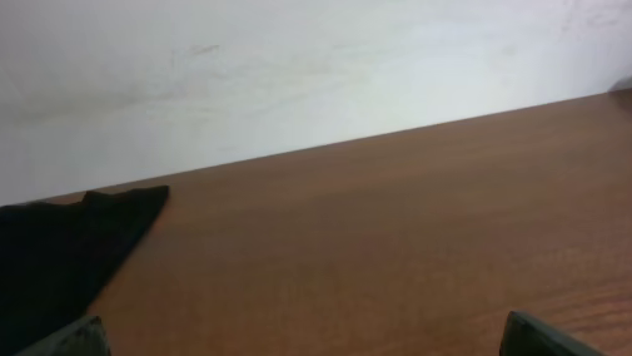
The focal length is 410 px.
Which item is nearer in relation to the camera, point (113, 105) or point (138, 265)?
point (138, 265)

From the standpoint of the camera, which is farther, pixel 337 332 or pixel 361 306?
pixel 361 306

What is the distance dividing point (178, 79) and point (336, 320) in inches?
15.83

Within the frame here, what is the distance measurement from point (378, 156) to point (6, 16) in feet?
1.656

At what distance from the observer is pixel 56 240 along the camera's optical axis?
46.5cm

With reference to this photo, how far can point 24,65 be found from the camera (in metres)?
0.521

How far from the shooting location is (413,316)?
1.040 ft

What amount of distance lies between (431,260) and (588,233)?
0.499 ft

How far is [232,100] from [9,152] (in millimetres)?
324

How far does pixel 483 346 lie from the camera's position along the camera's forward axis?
286mm

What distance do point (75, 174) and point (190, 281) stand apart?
1.096ft

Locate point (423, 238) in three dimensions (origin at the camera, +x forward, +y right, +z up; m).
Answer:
(0.404, 0.107, -0.060)

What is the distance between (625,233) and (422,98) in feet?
1.103

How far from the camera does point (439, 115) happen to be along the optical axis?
25.80 inches

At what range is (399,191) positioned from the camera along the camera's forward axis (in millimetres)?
487

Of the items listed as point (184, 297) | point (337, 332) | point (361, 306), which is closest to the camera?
point (337, 332)

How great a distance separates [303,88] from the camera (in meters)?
0.596

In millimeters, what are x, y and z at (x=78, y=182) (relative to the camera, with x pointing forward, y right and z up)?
(601, -358, -7)

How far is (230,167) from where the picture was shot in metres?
0.609

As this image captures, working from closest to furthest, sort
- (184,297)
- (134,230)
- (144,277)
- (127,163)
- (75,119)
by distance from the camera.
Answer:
(184,297) < (144,277) < (134,230) < (75,119) < (127,163)

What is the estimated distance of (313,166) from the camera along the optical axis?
575mm

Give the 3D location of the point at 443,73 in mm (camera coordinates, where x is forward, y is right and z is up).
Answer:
(624, 193, 158)
